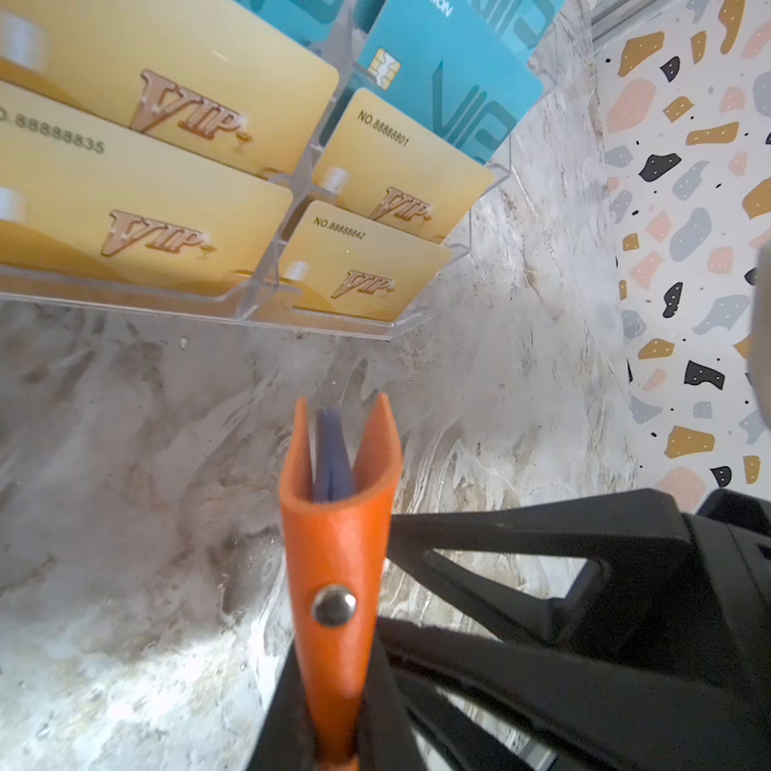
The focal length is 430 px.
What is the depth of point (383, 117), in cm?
14.4
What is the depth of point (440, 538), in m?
0.131
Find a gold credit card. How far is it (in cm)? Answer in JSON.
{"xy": [73, 196], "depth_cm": 11.3}
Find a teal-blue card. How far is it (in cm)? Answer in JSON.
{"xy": [437, 62], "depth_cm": 14.8}
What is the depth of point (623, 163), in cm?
61.0
